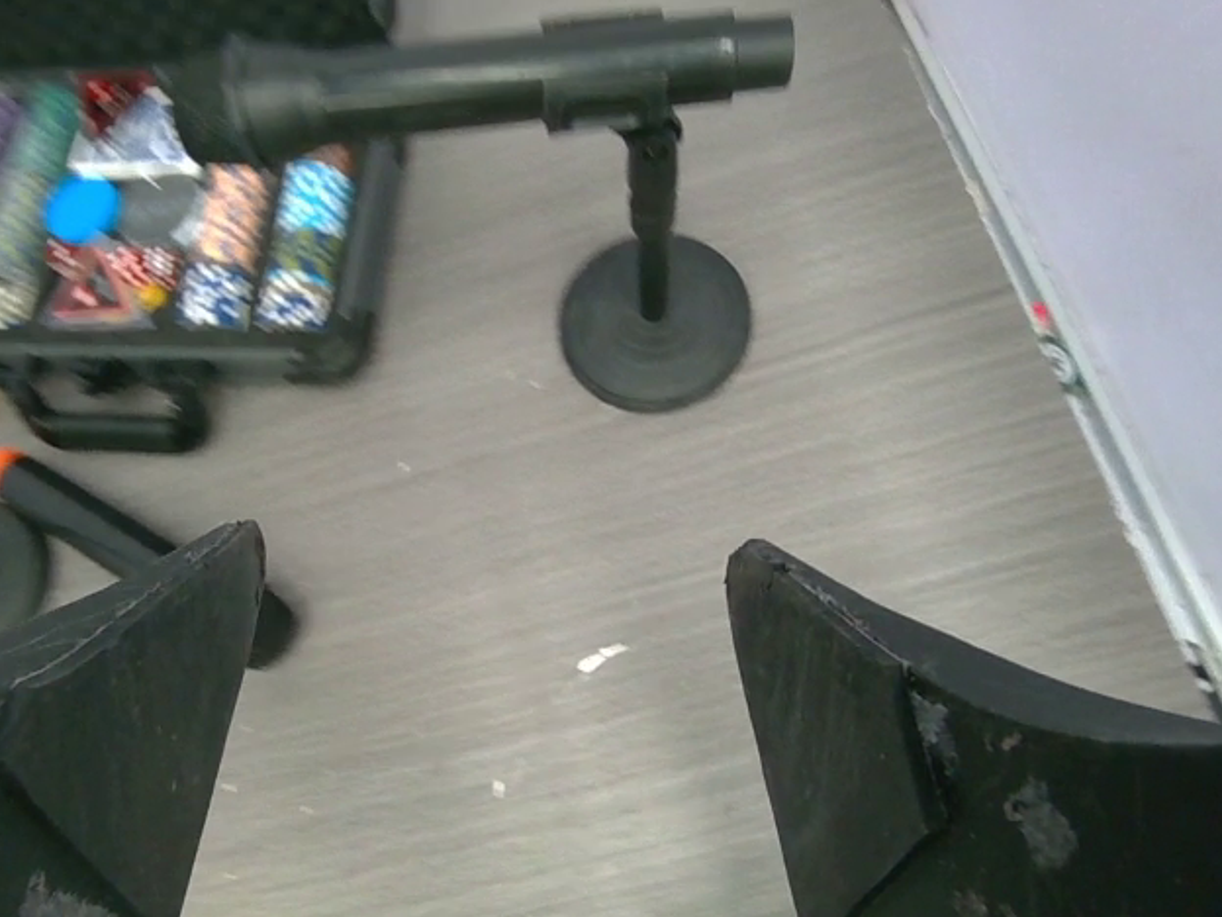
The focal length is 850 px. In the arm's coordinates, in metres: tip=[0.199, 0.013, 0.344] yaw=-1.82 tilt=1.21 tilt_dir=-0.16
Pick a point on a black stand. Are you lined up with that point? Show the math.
Black stand: at (655, 316)
Where the gripper would land, going straight down: (630, 676)
Error right in the image ≈ 0.024 m
Error up in the image ≈ 0.201 m
Image right, in the arm's axes = (cos(yaw), sin(yaw)) = (cos(-1.82), sin(-1.82)) = (-0.247, -0.969)
Image up, in the arm's axes = (-sin(yaw), cos(yaw)) = (0.969, -0.247)
Move = error right × image right + error up × image up = 0.024 × (-0.247, -0.969) + 0.201 × (0.969, -0.247) = (0.189, -0.073) m
Target = tip + move = (0.199, 0.013) + (0.189, -0.073) = (0.388, -0.060) m
Distance to move = √(0.189² + (-0.073)²) = 0.203 m
Lined up (within 0.02 m)? 0.203 ≥ 0.02, so no
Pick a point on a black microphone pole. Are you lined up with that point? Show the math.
Black microphone pole: at (596, 73)
Where the gripper would land, going straight down: (630, 676)
Error right in the image ≈ 0.013 m (measured parallel to the ground, though from here the point appears left of the landing spot)
Error up in the image ≈ 0.193 m
Image right, in the arm's axes = (cos(yaw), sin(yaw)) = (cos(-1.82), sin(-1.82)) = (-0.247, -0.969)
Image up, in the arm's axes = (-sin(yaw), cos(yaw)) = (0.969, -0.247)
Move = error right × image right + error up × image up = 0.013 × (-0.247, -0.969) + 0.193 × (0.969, -0.247) = (0.184, -0.060) m
Target = tip + move = (0.199, 0.013) + (0.184, -0.060) = (0.383, -0.047) m
Distance to move = √(0.184² + (-0.060)²) = 0.194 m
Lined up (within 0.02 m)? 0.194 ≥ 0.02, so no
